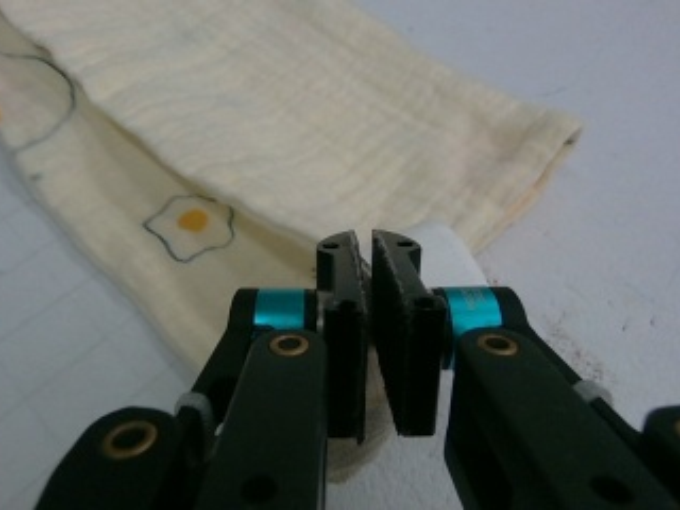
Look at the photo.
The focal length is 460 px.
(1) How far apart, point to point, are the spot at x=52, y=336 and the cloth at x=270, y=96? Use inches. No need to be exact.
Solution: Roughly 5 inches
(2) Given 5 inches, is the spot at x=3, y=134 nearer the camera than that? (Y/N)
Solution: N
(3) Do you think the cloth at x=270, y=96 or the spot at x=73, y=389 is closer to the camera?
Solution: The spot at x=73, y=389
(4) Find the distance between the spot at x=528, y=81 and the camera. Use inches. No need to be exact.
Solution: Roughly 8 inches
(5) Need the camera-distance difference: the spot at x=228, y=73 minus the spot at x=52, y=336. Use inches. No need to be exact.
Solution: Roughly 3 inches
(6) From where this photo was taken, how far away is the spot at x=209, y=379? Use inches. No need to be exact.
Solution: Roughly 3 inches
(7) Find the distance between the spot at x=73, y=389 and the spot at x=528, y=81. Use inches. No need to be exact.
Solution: Roughly 9 inches
